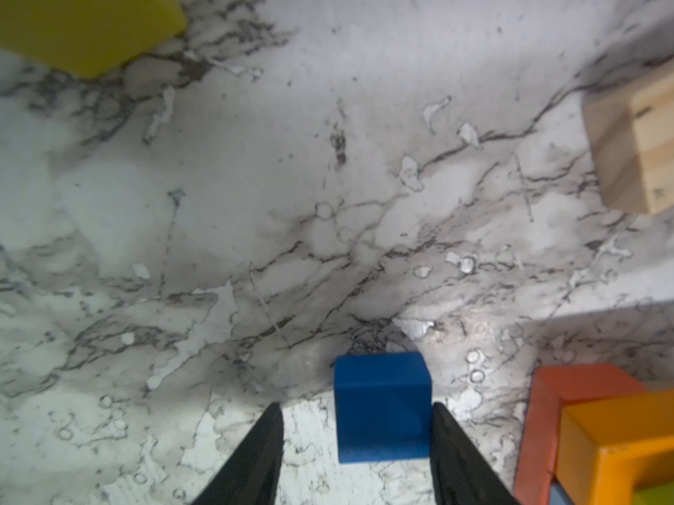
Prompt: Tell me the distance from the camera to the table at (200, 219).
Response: 8.7cm.

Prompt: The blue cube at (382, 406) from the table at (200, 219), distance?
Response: 7.5cm.

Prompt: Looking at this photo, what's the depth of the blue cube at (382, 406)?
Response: 8.4cm.

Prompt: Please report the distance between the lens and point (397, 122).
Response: 7.8cm.

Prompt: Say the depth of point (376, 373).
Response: 8.7cm.

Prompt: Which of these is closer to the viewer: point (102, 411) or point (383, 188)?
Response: Point (383, 188).

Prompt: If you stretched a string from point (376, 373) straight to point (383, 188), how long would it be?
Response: 5.3cm.

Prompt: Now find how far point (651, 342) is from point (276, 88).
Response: 14.7cm.

